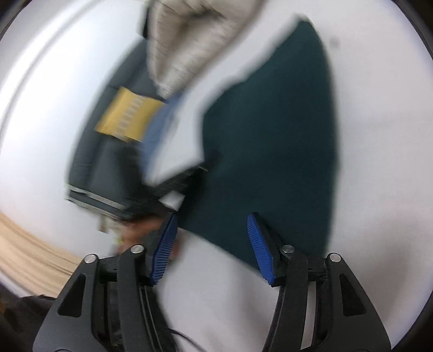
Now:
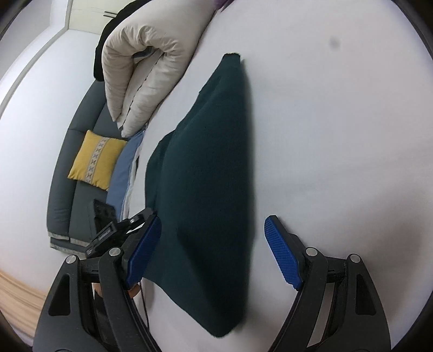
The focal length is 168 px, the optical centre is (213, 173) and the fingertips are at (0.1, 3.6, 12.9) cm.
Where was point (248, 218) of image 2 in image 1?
[333, 152]
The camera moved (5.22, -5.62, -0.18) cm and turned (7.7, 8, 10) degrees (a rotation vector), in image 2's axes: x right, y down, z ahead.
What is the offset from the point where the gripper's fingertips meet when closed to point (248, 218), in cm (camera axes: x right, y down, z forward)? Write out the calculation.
Same point in image 1: (333, 152)
Lens distortion: too large to triangulate
Depth by eye ≈ 13.6 cm
Right of the camera ≈ 3.0 cm
Down from the camera ≈ 3.7 cm
Offset = (right, down, depth) - fingertips = (3.0, 3.7, 13.6) - (0.1, 3.6, 12.9) = (2.9, 0.1, 0.7) cm
Would closing now pinch that exact spot? maybe
